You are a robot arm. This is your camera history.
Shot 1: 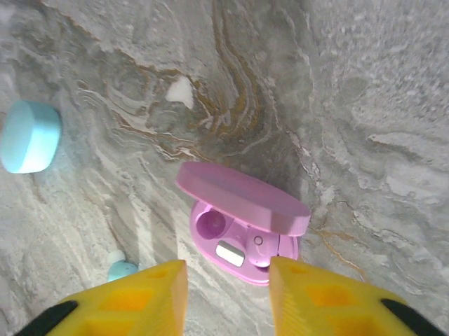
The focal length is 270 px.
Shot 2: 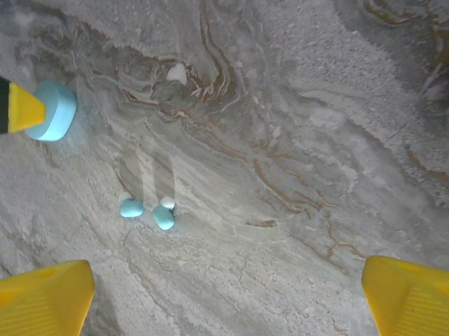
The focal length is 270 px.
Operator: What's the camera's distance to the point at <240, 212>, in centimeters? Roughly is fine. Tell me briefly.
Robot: About 22 cm from the camera.
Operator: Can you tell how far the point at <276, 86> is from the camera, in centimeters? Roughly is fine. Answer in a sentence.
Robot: The camera is 21 cm from the point at <276, 86>.
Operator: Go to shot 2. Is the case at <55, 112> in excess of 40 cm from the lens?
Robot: No.
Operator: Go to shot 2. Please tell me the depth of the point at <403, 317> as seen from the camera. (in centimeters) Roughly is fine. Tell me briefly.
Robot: Roughly 7 cm from the viewpoint.
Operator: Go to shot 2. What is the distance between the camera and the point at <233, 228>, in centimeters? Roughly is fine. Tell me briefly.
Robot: Maybe 22 cm.
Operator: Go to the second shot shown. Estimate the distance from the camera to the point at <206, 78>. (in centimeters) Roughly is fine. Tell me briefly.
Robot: About 23 cm from the camera.
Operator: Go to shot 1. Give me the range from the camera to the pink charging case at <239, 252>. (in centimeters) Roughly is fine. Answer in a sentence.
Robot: The pink charging case at <239, 252> sits about 13 cm away.
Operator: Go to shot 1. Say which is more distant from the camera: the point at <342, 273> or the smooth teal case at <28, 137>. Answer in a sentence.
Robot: I'd go with the smooth teal case at <28, 137>.
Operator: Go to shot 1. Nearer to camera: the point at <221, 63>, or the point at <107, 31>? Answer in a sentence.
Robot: The point at <221, 63> is nearer.
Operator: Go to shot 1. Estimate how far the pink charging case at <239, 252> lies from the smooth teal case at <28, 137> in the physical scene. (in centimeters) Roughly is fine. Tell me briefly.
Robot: Roughly 18 cm in a straight line.
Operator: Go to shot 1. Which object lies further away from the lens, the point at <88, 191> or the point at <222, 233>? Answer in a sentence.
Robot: My answer is the point at <88, 191>.
